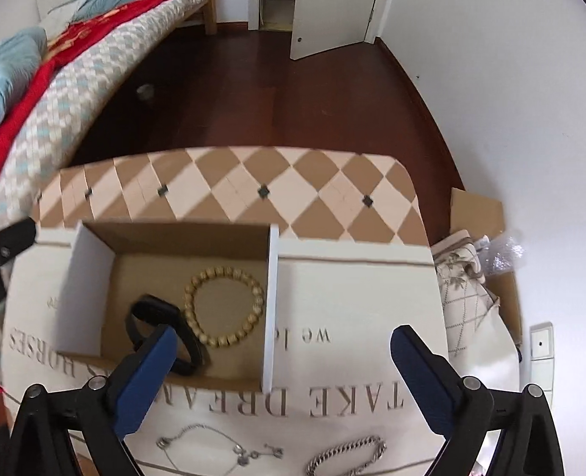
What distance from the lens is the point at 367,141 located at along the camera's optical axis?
98.9 centimetres

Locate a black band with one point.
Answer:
[157, 316]

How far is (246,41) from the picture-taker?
4.468 feet

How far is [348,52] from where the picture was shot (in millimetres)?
1391

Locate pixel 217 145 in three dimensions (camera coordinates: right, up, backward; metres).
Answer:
(-0.278, 0.349, -0.903)

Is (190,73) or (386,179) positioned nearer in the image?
(386,179)

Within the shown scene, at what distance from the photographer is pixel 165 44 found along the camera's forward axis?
4.394ft

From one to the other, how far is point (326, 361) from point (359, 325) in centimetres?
4.7

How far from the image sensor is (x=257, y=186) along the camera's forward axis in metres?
0.291

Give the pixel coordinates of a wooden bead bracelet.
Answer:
(224,299)

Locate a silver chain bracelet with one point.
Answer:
[344, 460]

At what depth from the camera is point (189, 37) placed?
1.396 m

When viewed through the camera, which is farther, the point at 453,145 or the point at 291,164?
the point at 453,145

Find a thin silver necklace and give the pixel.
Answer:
(217, 451)

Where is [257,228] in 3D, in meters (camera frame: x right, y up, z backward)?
(-0.027, 0.007, -0.197)

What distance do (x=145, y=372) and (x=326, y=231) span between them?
0.228 metres

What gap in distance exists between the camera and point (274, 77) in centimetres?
114.6

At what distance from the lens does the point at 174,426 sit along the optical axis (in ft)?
0.575

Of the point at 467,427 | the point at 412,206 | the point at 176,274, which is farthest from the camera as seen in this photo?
the point at 412,206

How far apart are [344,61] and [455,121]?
82.8cm

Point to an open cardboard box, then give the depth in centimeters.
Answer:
[184, 236], 20.8 centimeters

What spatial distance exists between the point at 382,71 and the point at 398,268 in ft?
5.148
